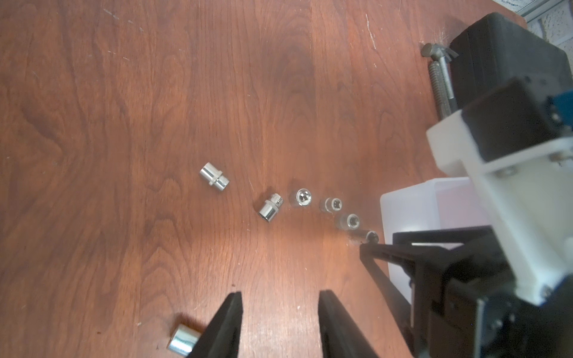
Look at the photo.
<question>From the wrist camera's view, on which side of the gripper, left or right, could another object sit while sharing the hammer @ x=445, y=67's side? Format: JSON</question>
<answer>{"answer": "right"}</answer>
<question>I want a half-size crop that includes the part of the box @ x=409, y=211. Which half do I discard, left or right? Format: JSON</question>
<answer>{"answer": "left"}</answer>
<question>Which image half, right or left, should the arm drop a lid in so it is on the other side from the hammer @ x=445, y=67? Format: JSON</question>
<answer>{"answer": "left"}</answer>
